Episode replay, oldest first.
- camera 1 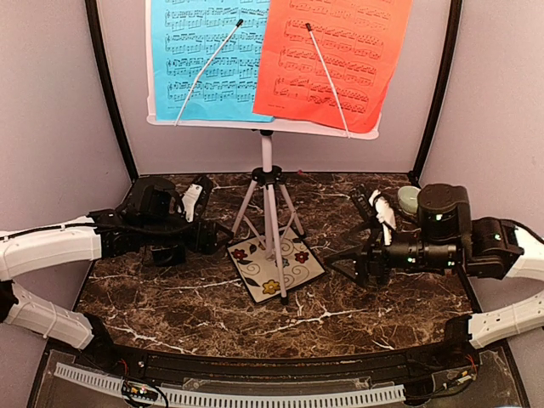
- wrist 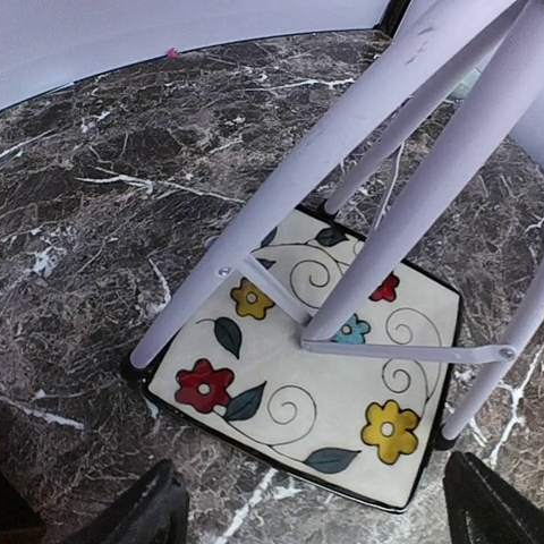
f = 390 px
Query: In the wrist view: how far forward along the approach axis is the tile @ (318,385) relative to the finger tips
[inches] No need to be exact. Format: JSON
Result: {"estimate_in": 6}
